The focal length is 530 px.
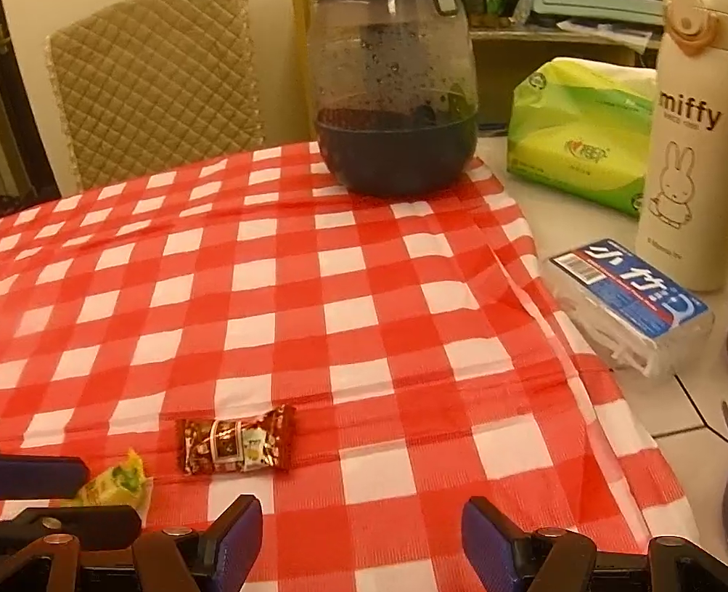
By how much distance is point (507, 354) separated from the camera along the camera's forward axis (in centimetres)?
24.9

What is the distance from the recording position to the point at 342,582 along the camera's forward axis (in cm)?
17.0

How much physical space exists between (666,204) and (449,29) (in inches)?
7.38

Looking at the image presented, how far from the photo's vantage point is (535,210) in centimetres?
38.4

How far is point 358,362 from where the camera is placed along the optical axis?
0.858 ft

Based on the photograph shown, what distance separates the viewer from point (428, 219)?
375mm

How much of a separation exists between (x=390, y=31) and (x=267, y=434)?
276 millimetres

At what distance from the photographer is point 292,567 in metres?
0.18

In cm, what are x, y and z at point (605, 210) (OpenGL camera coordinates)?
(18.2, 7.0, -38.1)

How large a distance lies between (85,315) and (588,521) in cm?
31.8

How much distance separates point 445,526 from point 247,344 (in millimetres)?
148

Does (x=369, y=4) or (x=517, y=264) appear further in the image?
(x=369, y=4)

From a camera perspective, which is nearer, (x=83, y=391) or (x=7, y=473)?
(x=7, y=473)

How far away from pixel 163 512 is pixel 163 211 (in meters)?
0.31

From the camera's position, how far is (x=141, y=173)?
1079 millimetres

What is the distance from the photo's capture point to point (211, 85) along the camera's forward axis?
3.334 feet

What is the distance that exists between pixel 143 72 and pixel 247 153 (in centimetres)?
64.1

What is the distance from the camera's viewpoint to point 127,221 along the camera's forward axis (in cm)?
44.9

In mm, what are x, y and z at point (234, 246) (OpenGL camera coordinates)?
(-90, 36, -373)

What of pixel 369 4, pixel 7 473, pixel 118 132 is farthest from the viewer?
pixel 118 132

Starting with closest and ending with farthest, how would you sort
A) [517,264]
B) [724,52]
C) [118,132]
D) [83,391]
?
[724,52], [83,391], [517,264], [118,132]

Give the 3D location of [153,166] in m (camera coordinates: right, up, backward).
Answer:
(-0.444, 0.287, -1.078)

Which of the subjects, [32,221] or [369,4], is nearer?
[369,4]
